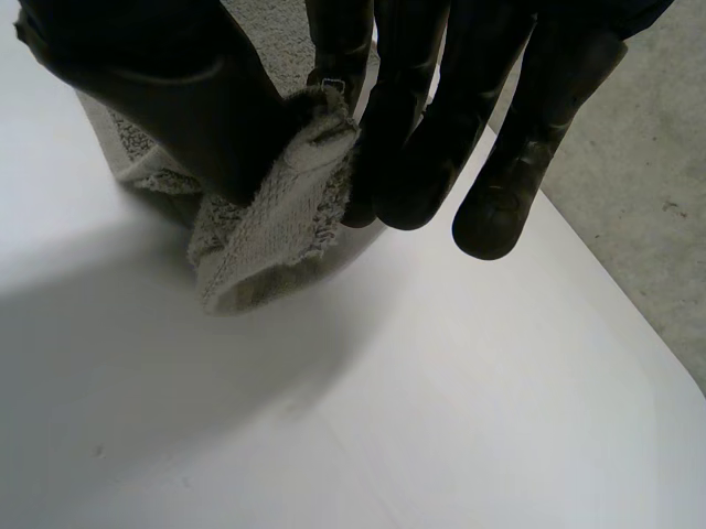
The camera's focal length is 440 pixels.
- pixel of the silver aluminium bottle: Not visible
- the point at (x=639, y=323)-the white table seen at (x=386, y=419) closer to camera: The white table seen at (x=386, y=419)
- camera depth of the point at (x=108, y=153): 175 mm
